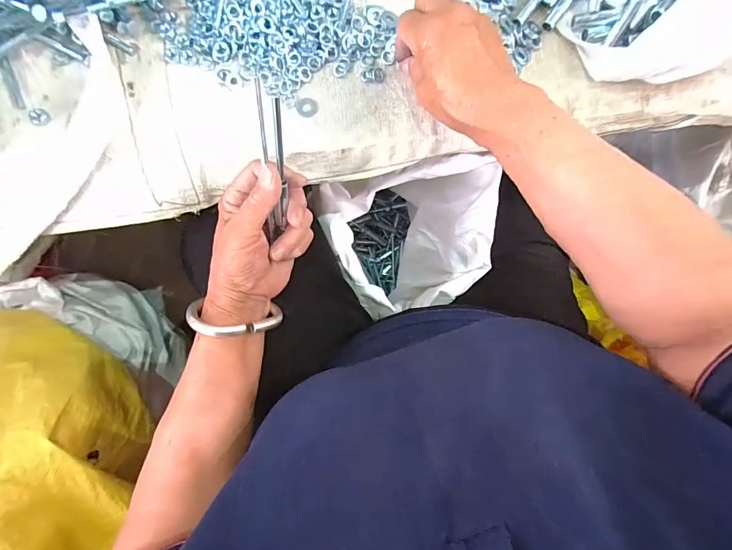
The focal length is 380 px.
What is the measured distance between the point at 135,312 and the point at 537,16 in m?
0.586

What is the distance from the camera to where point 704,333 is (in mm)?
239

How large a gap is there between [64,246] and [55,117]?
0.288 m

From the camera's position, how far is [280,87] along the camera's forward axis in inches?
14.03

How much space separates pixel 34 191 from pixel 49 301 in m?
0.208

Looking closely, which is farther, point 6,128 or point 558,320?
point 558,320

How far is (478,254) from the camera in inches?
20.34

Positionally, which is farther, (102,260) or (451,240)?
(102,260)

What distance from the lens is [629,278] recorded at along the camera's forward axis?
0.261m

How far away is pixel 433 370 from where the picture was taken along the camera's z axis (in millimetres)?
275

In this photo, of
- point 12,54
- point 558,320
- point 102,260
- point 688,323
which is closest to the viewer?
point 688,323

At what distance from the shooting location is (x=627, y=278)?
0.262m

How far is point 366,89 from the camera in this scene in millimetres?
363

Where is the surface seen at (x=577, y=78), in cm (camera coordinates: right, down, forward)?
(20.7, -19.3, 37.3)

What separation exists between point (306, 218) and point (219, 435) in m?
0.193

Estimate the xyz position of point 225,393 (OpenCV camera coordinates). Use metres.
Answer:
(-0.116, 0.098, 0.315)

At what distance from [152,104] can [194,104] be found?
38mm

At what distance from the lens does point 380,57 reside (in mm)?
364

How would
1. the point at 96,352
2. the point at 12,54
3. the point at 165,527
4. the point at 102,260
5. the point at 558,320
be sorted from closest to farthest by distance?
the point at 165,527 < the point at 12,54 < the point at 96,352 < the point at 558,320 < the point at 102,260

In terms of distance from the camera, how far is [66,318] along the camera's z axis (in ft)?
1.551

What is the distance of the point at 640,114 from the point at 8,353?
699 millimetres

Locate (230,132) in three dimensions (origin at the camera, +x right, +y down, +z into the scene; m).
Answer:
(-0.126, -0.133, 0.354)
